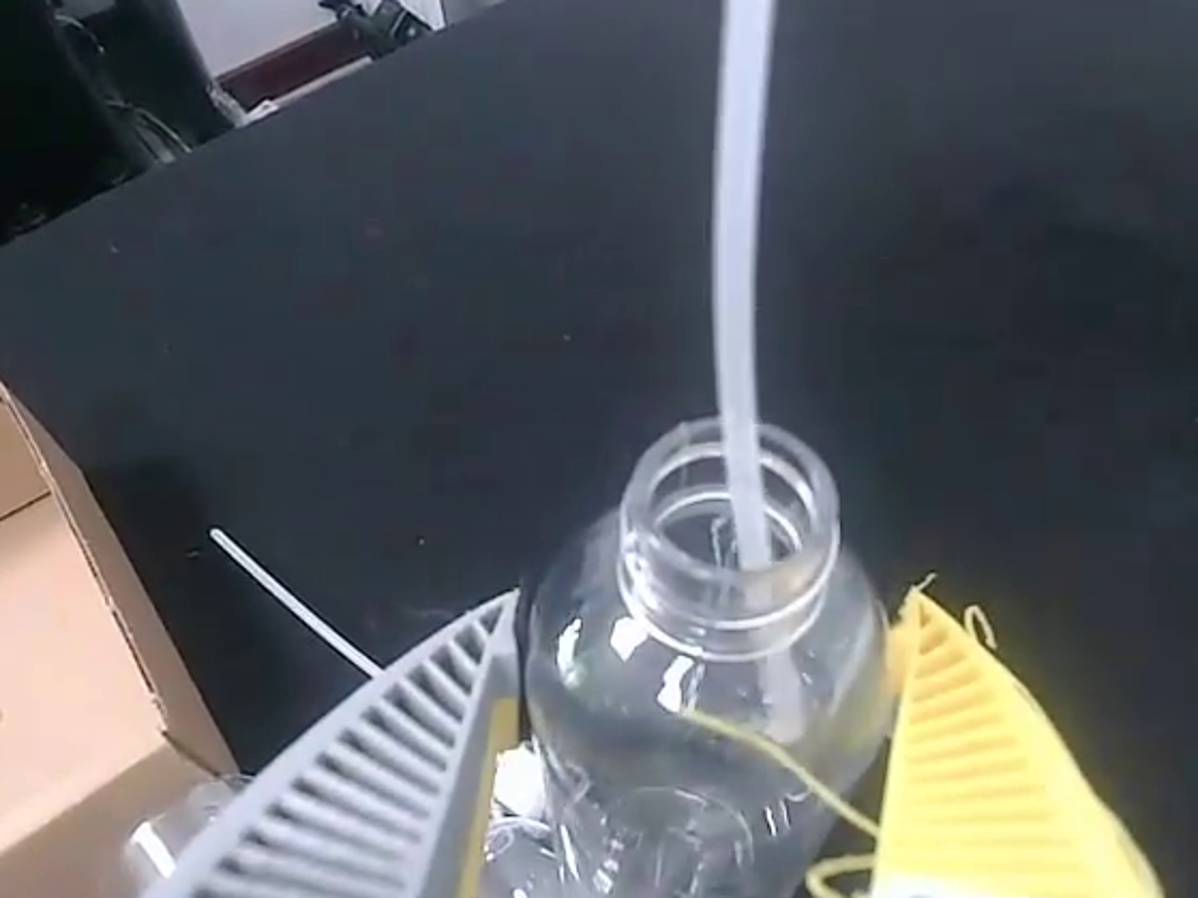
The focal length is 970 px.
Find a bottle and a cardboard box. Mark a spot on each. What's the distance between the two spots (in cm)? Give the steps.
Bottle: at (629, 783), depth ~ 12.2 cm
Cardboard box: at (99, 734), depth ~ 29.6 cm
Difference in the image plane ~ 16.8 cm
Depth difference = 29.6 - 12.2 = 17.4 cm
Total distance = sqrt(difference in the image plane**2 + depth difference**2) = sqrt(16.8**2 + 17.4**2) = 24.2 cm
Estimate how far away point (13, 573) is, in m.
0.331
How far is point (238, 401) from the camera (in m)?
0.388
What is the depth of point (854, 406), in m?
0.350
